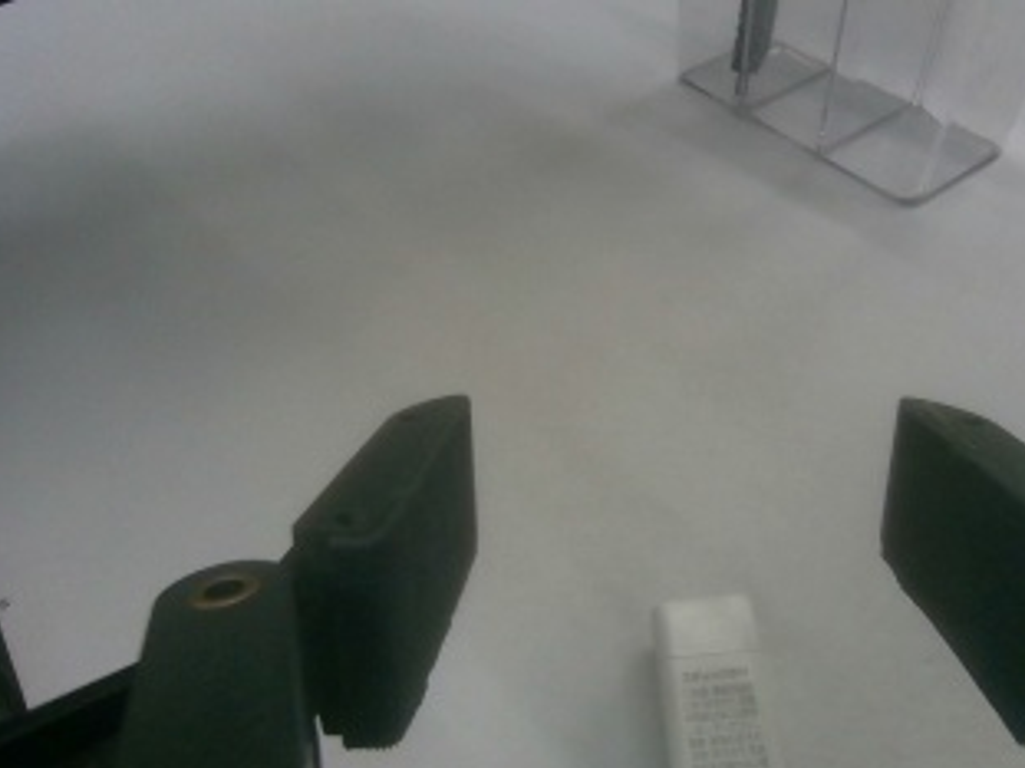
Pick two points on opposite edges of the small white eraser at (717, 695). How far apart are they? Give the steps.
Actual size ~ 1.8 cm
Edges: (664, 702), (762, 691)
Size in the image = sqrt((762 - 664)**2 + (702 - 691)**2) = 99 px
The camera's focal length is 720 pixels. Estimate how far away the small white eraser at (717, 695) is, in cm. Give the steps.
Distance from the camera = focal length * actual size / size in the image = 720 * 1.8 / 99 = 13.1 cm
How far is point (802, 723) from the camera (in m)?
0.14
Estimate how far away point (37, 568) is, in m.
0.17
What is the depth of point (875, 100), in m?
0.24
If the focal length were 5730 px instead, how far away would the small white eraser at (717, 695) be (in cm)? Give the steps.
Distance from the camera = focal length * actual size / size in the image = 5730 * 1.8 / 99 = 104.2 cm
